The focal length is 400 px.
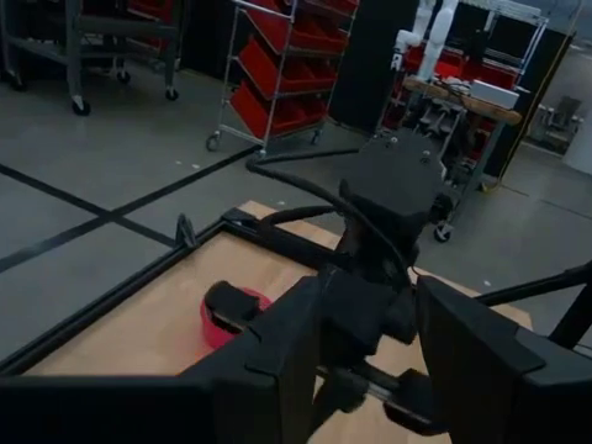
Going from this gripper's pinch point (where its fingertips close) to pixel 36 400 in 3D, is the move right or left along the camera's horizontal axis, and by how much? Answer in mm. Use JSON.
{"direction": "left", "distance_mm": 44}

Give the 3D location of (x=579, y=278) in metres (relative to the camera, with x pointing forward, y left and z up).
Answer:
(0.658, -0.504, -0.100)

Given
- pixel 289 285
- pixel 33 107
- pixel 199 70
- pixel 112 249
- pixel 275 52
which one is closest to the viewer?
pixel 289 285

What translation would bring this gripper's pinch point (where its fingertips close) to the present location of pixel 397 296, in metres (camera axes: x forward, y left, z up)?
(0.127, -0.040, -0.025)

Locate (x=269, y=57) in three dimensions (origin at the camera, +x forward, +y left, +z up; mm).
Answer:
(2822, 179, 1150)

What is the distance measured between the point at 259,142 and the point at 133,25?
1.449 metres

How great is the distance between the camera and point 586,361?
5.7 centimetres

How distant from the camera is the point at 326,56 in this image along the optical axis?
3314 mm

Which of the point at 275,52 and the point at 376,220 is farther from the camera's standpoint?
the point at 275,52

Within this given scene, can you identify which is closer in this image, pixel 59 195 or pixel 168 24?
pixel 59 195

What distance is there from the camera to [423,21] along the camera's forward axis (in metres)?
2.330

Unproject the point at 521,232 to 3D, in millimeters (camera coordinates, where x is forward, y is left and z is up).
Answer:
(3255, -1942, -90)

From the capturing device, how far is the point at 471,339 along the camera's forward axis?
7.0 cm

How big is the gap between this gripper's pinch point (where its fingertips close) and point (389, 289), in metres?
0.130

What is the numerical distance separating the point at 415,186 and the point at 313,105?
134.67 inches

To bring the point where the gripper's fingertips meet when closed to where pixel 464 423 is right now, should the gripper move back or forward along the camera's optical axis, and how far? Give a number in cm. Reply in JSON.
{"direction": "back", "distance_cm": 3.3}

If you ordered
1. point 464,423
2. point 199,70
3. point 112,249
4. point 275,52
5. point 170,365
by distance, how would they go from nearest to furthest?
point 464,423
point 170,365
point 112,249
point 275,52
point 199,70

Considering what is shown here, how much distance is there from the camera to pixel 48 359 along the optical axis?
534 millimetres

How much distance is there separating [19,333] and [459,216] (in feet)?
9.611

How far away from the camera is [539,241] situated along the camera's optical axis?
3.200 meters

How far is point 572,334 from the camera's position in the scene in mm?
697

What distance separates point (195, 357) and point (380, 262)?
1.328ft

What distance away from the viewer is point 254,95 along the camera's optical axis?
295.3 cm

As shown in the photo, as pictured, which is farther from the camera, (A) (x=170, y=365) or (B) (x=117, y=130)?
(B) (x=117, y=130)

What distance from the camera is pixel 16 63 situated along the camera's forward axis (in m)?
3.217

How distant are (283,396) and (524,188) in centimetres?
492.7

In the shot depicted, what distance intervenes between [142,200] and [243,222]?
160.3 centimetres
